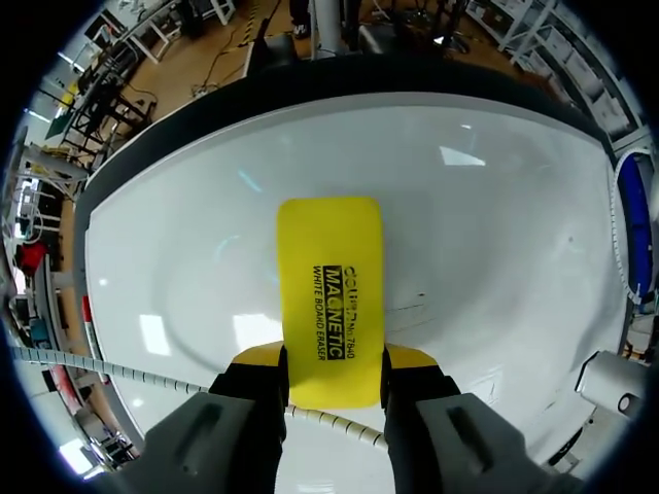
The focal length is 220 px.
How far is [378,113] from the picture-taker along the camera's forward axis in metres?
0.127

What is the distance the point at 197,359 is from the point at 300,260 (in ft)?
0.418

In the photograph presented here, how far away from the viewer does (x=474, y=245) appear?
4.69 inches

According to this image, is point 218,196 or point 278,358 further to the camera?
point 218,196

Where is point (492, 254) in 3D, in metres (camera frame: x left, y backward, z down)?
(-0.106, -0.118, 0.002)

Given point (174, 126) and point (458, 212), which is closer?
point (458, 212)

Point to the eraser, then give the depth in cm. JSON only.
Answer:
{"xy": [331, 293], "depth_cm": 8.9}

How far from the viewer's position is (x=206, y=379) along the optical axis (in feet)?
0.415

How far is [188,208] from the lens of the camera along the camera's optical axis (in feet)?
0.439

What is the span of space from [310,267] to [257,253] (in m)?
0.054

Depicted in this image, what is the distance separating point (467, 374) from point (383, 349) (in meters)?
0.088

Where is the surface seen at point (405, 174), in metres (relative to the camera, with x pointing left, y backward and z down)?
(-0.044, -0.124, -0.048)

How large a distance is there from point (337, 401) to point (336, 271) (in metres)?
0.063

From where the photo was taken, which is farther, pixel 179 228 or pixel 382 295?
pixel 179 228

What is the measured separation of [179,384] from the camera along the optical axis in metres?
0.128

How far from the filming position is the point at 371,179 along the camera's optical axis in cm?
12.5

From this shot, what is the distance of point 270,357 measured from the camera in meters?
0.081

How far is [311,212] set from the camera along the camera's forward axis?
9.2 centimetres
